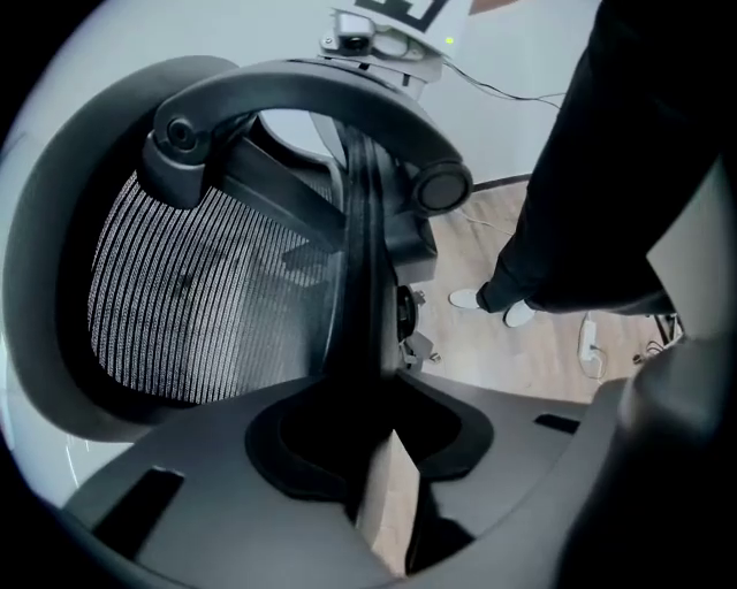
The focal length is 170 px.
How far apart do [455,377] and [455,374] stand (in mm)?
19

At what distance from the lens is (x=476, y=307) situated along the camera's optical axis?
89.1cm

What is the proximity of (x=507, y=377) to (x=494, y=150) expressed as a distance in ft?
4.739

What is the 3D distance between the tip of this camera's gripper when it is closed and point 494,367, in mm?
1021

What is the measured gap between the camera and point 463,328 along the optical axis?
904 mm

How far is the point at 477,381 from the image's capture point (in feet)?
2.609

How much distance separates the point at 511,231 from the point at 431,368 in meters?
1.036

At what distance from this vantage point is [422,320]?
1.001 metres

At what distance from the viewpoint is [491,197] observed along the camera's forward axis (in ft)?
3.413

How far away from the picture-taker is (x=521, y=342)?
0.762 m

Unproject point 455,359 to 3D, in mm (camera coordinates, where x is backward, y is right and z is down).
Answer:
(-874, 486, 374)

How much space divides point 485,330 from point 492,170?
114.2 cm

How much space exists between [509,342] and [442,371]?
0.411 metres

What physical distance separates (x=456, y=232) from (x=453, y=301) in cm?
48.4

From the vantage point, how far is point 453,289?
0.982 meters

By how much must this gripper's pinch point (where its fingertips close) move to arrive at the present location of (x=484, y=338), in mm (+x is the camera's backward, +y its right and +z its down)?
(-737, 638, 205)

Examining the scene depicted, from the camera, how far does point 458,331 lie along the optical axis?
91.0 centimetres

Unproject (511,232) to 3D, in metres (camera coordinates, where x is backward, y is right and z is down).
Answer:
(-0.931, 0.957, -0.399)

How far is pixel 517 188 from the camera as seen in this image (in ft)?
3.212

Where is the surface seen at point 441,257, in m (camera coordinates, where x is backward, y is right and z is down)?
(-1.057, 0.472, -0.230)
